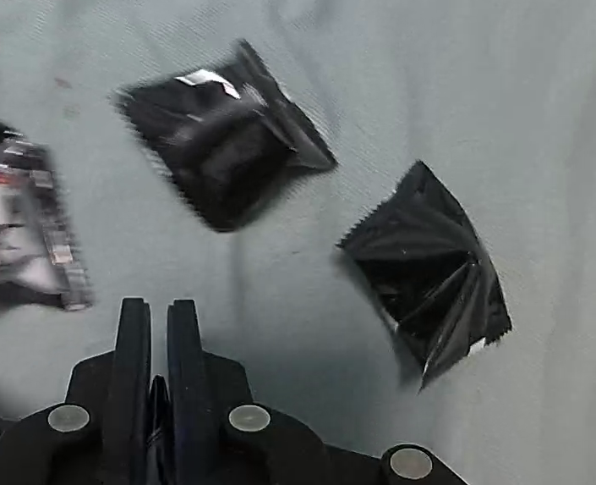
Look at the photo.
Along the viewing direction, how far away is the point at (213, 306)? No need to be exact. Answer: 17 cm
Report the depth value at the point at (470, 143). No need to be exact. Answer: 21 cm
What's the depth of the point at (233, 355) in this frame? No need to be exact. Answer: 17 cm
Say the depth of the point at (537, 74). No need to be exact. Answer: 23 cm
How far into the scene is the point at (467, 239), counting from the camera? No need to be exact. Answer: 18 cm
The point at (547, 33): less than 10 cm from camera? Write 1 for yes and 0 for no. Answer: 0
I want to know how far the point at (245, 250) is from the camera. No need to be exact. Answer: 18 cm
